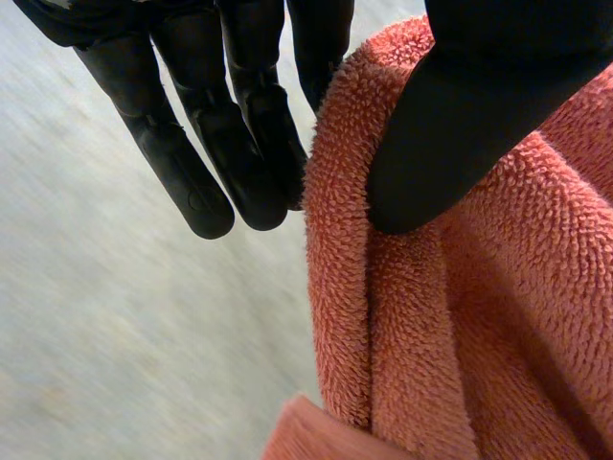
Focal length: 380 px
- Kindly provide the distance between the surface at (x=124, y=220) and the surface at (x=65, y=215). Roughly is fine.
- 77 mm.
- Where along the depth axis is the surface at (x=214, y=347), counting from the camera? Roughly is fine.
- 525 mm.
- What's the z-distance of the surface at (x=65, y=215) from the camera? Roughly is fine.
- 522 mm.
